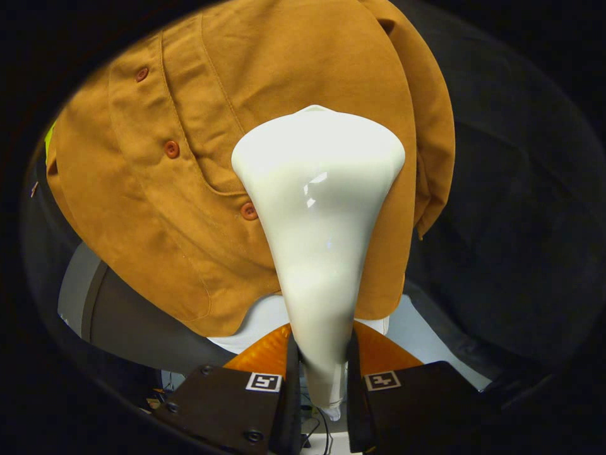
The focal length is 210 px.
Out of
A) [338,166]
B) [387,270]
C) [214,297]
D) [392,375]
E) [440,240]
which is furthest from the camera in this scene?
[440,240]

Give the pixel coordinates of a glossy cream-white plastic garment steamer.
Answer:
(319, 208)

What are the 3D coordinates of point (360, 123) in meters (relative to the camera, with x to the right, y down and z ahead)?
(0.033, -0.074, 0.110)

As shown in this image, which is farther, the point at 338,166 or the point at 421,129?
the point at 421,129

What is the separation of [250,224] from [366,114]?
128 millimetres

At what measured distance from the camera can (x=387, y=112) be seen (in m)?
0.11

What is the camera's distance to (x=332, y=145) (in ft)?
0.34

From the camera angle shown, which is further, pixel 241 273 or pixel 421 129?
pixel 241 273

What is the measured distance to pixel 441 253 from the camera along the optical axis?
59.5 centimetres

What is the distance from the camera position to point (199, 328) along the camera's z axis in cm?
22.9

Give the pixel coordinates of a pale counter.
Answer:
(427, 335)

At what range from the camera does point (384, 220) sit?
16.1 cm

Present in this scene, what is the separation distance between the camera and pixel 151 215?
0.504 ft

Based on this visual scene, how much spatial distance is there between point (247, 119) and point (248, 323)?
10.31 inches

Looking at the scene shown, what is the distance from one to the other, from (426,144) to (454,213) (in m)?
0.49

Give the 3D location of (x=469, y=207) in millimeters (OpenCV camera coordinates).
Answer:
(455, -70, 434)

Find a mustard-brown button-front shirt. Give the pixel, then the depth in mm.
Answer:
[187, 208], 151 mm

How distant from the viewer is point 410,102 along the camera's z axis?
4.18 inches

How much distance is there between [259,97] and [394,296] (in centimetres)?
24.8

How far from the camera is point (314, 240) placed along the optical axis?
11.0 cm
